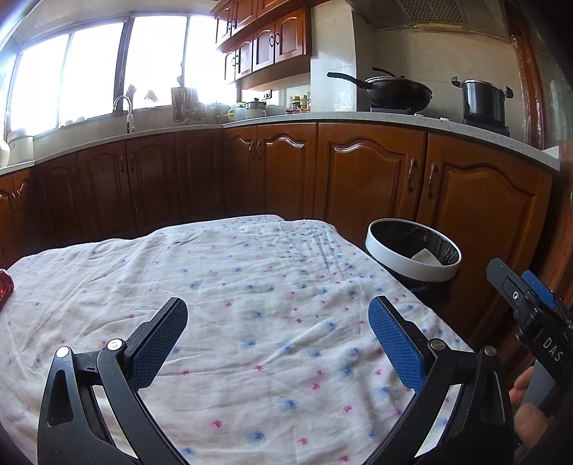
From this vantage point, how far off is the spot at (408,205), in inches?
24.1 in
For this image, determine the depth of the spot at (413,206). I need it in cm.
59.7 cm
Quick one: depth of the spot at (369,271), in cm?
30.7 cm
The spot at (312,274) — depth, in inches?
12.2 in
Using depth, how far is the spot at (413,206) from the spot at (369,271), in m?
0.438 m
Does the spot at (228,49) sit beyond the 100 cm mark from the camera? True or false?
true
